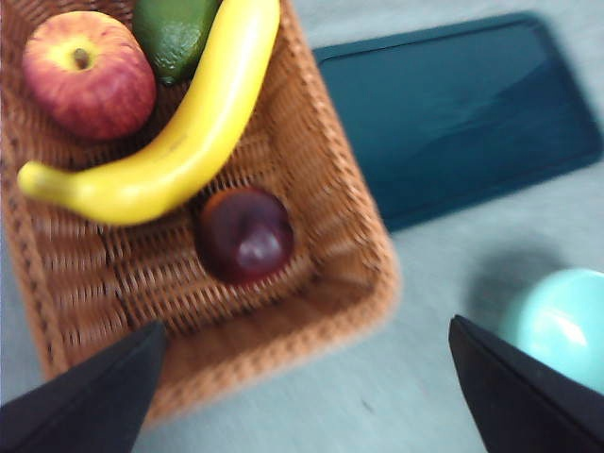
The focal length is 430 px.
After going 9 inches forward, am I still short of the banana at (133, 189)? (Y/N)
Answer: N.
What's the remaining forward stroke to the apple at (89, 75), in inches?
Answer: Close to 5.7 inches.
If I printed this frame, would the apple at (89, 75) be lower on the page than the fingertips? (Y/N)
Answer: N.
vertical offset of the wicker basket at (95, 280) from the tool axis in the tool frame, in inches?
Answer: It's 1.9 inches down.
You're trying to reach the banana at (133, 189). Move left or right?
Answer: Should be left.
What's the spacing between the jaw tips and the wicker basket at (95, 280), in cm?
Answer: My estimate: 18.6 centimetres.
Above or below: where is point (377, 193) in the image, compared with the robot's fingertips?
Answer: In the image, point (377, 193) is above the robot's fingertips.
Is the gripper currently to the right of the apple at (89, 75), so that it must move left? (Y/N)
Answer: Y.
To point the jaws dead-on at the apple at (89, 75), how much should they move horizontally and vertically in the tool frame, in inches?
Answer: Move 4.8 inches left and 2.6 inches up.
